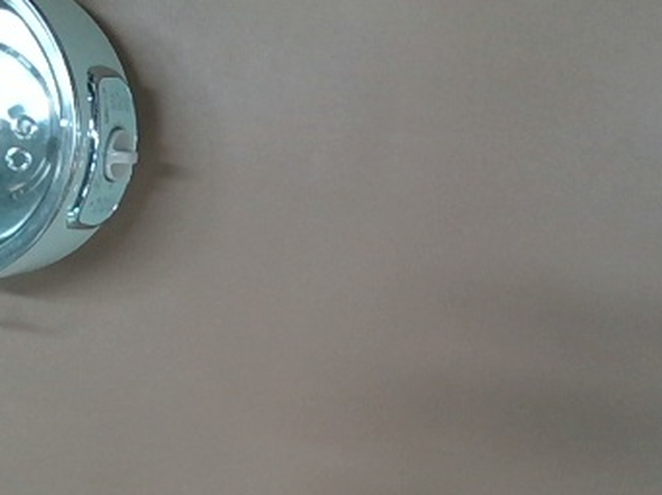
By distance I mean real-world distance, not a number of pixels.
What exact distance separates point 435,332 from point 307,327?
112 millimetres

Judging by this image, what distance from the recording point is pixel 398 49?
631 mm

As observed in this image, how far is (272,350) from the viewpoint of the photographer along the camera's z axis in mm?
667

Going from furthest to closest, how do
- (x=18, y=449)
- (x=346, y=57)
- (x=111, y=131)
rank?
(x=18, y=449) → (x=346, y=57) → (x=111, y=131)

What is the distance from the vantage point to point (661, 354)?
0.648 meters

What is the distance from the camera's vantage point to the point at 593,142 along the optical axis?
2.071ft

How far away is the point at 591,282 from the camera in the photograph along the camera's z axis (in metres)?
0.645

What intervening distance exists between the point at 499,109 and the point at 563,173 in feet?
0.252

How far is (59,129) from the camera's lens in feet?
1.761

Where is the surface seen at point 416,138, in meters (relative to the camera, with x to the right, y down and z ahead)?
(0.072, -0.092, 0.639)

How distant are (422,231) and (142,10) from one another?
301 millimetres

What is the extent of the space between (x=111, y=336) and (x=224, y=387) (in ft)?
0.362

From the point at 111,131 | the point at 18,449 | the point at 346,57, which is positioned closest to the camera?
the point at 111,131

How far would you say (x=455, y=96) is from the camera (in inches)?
24.91

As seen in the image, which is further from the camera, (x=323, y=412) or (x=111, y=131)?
(x=323, y=412)

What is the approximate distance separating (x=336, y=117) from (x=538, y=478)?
367 millimetres

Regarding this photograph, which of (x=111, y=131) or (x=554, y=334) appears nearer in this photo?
(x=111, y=131)

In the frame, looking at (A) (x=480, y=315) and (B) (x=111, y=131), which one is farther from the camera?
(A) (x=480, y=315)

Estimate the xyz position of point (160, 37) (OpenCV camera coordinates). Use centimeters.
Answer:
(-14.4, -17.6, 64.1)

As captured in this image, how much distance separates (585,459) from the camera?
662mm

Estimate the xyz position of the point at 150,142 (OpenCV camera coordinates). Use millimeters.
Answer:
(-155, -90, 651)

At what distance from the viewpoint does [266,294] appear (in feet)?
2.169

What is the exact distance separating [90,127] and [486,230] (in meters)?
0.329
